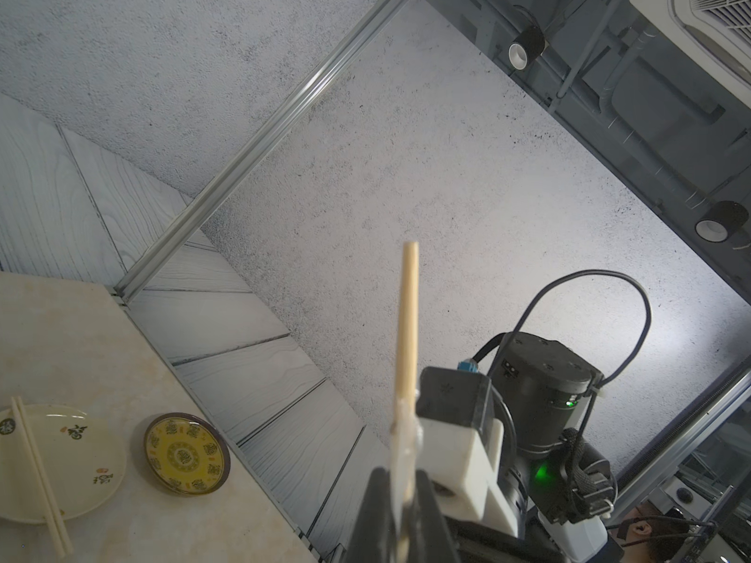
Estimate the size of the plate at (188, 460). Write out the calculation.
Real size ≈ 14.0 cm
Edges: (161, 415), (212, 491)
Apparent size = √((212 - 161)² + (491 - 415)²) = 92 px
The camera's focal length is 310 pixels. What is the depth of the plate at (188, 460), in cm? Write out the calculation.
Distance = focal length × real size / apparent size = 310 × 14.0 / 92 = 47.2 cm
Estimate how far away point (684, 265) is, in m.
0.624
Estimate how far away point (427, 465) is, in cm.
11.5
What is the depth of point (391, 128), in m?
0.721
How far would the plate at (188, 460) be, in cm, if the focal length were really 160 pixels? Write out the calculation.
Distance = focal length × real size / apparent size = 160 × 14.0 / 92 = 24.3 cm
